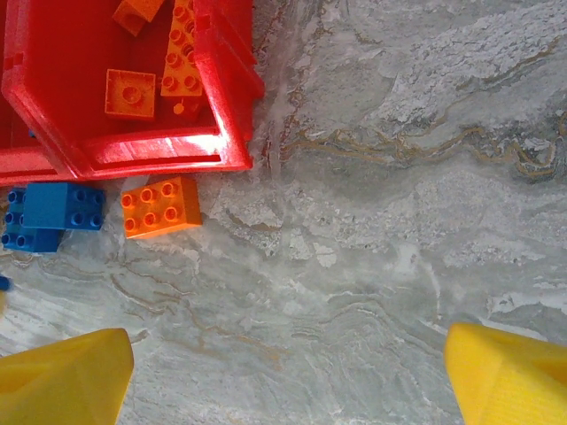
<question>Shove the blue brick at (54, 205) toward the orange lego at (164, 207): does it go left or right in this picture?</question>
<answer>right</answer>
<question>For an arm entering from the left edge of the camera's view, which of the blue brick at (54, 205) or the orange lego at (164, 207) is first in line?</question>
<answer>the blue brick</answer>
